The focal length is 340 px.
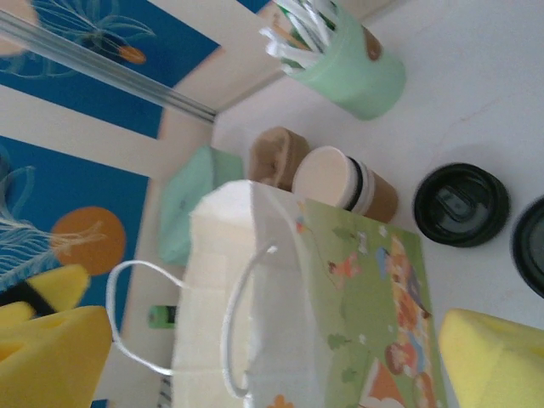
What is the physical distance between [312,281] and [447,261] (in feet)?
0.696

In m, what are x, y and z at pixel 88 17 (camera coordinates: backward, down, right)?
(-0.689, -0.389, -0.379)

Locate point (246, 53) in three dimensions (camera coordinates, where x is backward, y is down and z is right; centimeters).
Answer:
(-74.8, -33.9, -5.5)

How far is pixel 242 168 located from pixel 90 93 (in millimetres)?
422

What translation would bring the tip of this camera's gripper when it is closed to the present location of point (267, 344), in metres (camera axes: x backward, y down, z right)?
(-0.134, 0.063, -0.003)

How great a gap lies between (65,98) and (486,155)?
33.50 inches

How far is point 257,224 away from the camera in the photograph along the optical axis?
255mm

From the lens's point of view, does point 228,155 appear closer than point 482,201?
No

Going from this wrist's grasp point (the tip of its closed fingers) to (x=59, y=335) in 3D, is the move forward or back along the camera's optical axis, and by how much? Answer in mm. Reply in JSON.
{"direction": "back", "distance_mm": 20}

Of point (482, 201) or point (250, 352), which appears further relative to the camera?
point (482, 201)

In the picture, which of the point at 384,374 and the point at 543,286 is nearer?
the point at 543,286

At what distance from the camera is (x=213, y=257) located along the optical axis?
334mm

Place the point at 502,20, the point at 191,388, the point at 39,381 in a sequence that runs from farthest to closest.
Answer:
the point at 502,20, the point at 191,388, the point at 39,381

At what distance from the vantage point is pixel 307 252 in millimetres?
278

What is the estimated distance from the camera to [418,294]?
38.2cm

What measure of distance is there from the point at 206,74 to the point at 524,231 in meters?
0.765

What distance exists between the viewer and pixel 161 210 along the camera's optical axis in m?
0.874

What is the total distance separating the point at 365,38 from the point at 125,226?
68.4 cm

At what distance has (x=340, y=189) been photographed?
0.371 meters

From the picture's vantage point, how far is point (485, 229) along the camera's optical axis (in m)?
0.328

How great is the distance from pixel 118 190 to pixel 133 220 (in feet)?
0.270

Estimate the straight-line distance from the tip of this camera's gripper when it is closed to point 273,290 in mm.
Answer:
153

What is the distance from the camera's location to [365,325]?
0.987ft

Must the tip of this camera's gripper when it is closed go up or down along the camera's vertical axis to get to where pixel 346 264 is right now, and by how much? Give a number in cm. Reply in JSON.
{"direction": "down", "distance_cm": 2.2}

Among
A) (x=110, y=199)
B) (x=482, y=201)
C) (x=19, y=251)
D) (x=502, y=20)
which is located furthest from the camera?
(x=110, y=199)

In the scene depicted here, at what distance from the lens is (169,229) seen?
0.805 m

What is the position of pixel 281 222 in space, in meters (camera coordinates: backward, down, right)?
(-0.271, 0.015, 0.009)
